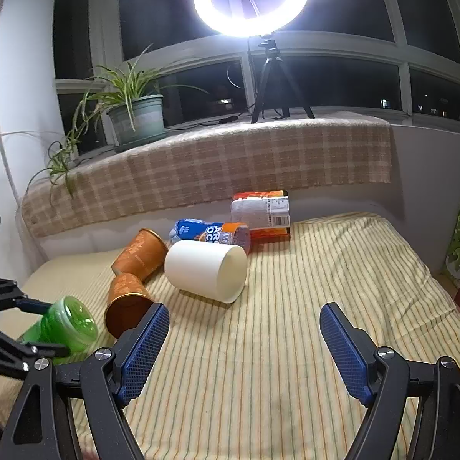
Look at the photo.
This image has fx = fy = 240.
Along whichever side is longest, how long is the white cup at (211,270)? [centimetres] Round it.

11 cm

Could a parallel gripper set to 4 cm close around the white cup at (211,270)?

no

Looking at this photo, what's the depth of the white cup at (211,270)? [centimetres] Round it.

27 cm

